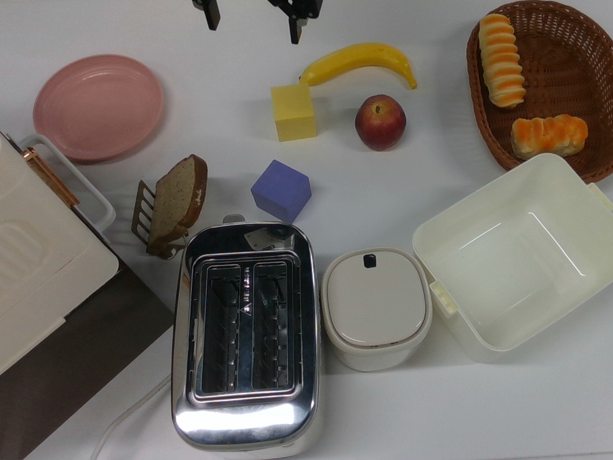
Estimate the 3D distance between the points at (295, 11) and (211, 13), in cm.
10.1
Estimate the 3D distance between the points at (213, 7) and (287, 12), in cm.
9.2
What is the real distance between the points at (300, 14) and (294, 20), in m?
0.009
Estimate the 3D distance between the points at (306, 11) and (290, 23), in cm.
2.9
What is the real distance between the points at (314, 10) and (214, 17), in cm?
12.4
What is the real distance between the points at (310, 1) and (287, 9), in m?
0.030
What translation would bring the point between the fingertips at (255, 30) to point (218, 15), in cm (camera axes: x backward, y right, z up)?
0.0, -4.1, 1.6
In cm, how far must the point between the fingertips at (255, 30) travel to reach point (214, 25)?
4.4
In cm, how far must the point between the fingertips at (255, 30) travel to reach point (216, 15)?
4.4
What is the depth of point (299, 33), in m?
0.656
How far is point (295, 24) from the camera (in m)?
0.644
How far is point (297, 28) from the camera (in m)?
0.649
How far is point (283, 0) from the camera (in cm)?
61.0
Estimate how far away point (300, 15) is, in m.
0.627
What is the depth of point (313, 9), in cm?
61.4
